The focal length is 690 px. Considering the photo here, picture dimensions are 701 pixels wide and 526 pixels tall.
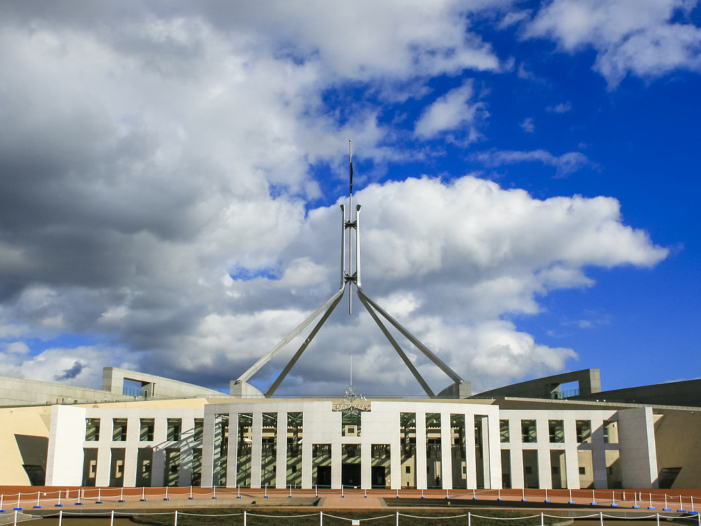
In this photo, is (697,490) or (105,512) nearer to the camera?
(105,512)

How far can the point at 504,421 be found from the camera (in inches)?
2119

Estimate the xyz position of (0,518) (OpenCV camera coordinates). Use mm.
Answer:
(-11346, 8282, 22367)

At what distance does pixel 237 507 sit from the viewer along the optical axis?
27889mm

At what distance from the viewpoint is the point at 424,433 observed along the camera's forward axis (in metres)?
44.9

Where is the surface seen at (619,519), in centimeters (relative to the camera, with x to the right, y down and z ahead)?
(891, 851, 2283)

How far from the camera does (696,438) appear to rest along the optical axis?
46516 millimetres

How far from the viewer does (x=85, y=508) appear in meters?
26.2

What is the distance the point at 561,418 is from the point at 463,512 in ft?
85.5

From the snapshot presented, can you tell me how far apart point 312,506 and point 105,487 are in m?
22.6

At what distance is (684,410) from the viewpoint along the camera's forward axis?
157 ft

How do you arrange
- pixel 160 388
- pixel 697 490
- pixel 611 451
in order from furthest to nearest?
pixel 160 388, pixel 611 451, pixel 697 490

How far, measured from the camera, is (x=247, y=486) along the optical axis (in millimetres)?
49153

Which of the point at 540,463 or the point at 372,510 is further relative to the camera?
the point at 540,463

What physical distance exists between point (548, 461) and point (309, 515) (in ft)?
106

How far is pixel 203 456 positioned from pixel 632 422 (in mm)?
29264

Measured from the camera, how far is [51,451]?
1803 inches

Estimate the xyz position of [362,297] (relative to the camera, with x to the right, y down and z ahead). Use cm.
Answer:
(115, 344, 6741)

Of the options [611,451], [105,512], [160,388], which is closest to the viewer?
[105,512]

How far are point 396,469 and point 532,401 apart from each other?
14.3m

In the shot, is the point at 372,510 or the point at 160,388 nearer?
the point at 372,510

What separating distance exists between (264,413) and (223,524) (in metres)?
25.2

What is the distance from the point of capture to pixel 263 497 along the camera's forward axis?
33.9 m
